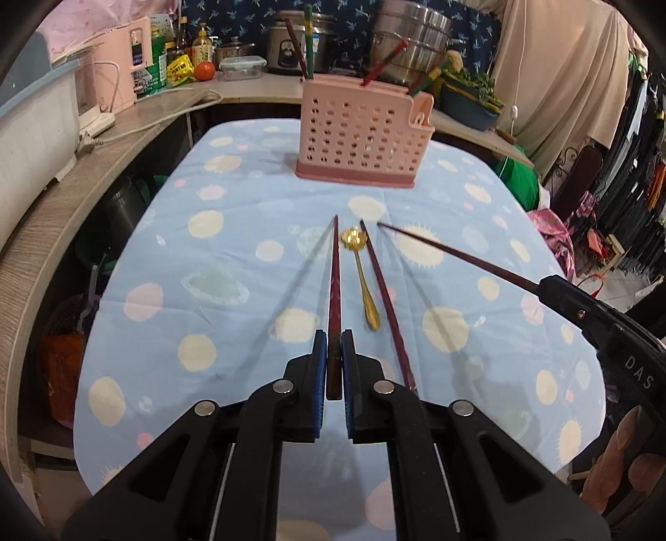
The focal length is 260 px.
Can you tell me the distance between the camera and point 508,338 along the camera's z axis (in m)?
0.234

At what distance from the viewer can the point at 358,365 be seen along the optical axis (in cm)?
9.3

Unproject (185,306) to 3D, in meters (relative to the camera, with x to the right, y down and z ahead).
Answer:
(-0.138, 0.034, 0.207)

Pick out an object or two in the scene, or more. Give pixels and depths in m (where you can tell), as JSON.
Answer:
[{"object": "blue planet-print tablecloth", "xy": [233, 266], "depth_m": 0.243}, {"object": "gold spoon", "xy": [362, 274], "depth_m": 0.261}, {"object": "pink perforated utensil basket", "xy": [362, 133], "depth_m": 0.298}, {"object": "dark red chopstick", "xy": [334, 283]}, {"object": "curved wooden counter", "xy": [83, 179]}]

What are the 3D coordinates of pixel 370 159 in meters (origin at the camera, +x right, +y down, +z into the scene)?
(0.051, -0.154, 0.332)

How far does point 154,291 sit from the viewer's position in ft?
0.685

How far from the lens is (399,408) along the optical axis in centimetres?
6.8

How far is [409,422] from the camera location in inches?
2.41

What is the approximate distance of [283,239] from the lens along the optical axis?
27.4cm

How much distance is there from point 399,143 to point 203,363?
0.345 m

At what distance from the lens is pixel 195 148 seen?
1.263 ft

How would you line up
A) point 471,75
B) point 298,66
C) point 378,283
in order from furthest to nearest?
point 298,66 > point 471,75 > point 378,283

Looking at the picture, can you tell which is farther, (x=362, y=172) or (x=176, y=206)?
(x=362, y=172)

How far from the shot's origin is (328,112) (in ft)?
0.910

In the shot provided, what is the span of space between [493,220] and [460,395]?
0.307 meters

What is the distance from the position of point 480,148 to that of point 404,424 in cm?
94.4

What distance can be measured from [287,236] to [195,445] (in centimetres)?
24.4

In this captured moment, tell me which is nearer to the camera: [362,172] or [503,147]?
[362,172]
